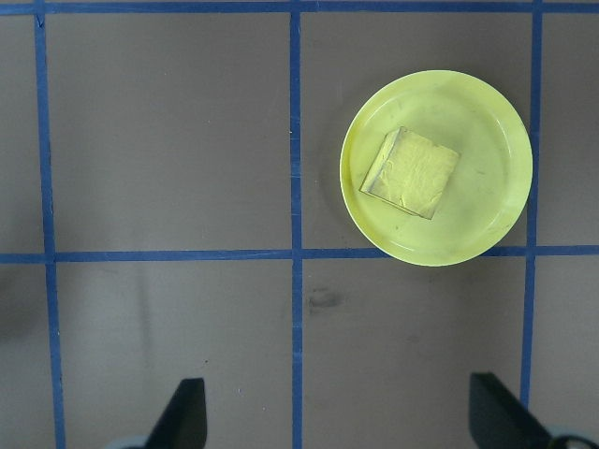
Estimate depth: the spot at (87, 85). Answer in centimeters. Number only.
41.3
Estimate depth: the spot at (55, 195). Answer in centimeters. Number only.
42.1
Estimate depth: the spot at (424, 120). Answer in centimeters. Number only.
42.2
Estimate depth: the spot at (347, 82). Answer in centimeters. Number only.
41.9
